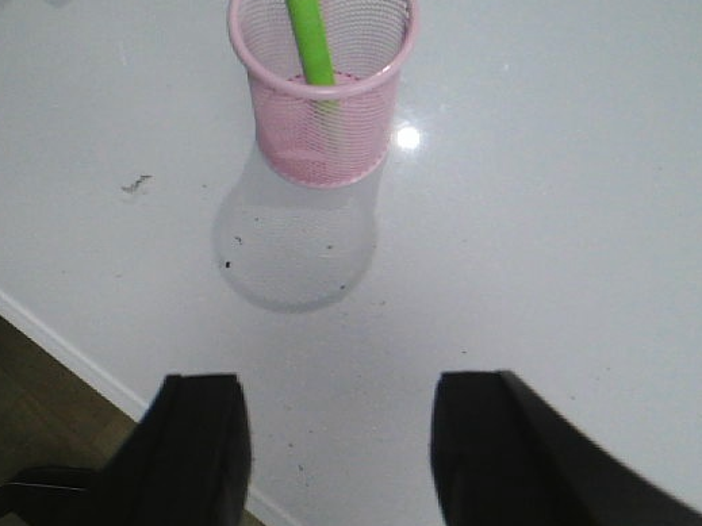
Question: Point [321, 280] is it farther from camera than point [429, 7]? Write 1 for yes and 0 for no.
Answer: 0

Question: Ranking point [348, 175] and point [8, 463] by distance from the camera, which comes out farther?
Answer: Point [8, 463], it's more distant.

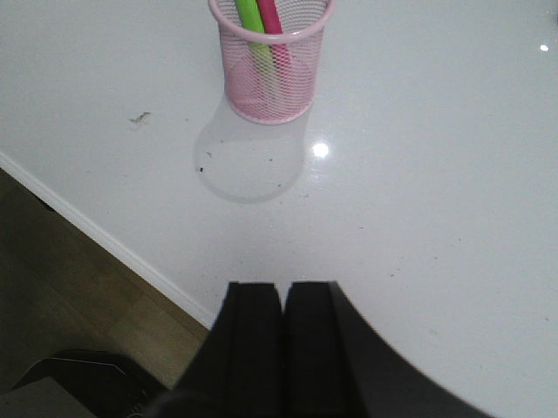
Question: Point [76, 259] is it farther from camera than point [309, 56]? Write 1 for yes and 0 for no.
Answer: 1

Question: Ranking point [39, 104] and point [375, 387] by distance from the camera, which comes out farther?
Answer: Point [39, 104], it's more distant.

